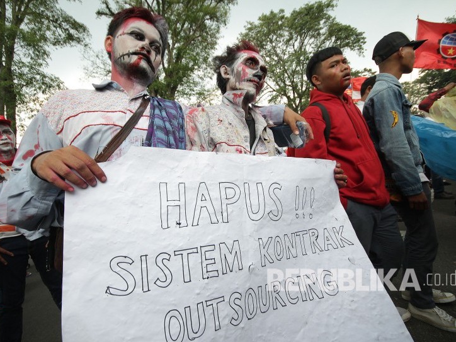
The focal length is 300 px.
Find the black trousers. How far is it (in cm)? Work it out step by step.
Position in the image: (420, 247)
Edges: (422, 184), (424, 308)
Apparent size = sqrt((424 - 422)**2 + (308 - 184)**2) = 124 px
True size ~ 61.9 cm
Depth = focal length * true size / apparent size = 300 * 61.9 / 124 = 149.8 cm
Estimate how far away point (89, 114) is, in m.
0.912
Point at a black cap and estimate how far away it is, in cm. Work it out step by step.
Position in the image: (393, 45)
Edges: (373, 53), (426, 39)
Apparent size = sqrt((426 - 373)**2 + (53 - 39)**2) = 55 px
True size ~ 29.0 cm
Depth = focal length * true size / apparent size = 300 * 29.0 / 55 = 158.2 cm
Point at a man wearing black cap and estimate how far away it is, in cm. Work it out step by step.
Position in the image: (406, 175)
Edges: (383, 36), (436, 326)
Apparent size = sqrt((436 - 383)**2 + (326 - 36)**2) = 295 px
True size ~ 146.2 cm
Depth = focal length * true size / apparent size = 300 * 146.2 / 295 = 148.7 cm
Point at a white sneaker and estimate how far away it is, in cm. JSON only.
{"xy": [438, 319], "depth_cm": 147.5}
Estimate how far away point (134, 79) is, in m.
1.086
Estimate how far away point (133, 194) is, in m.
0.781
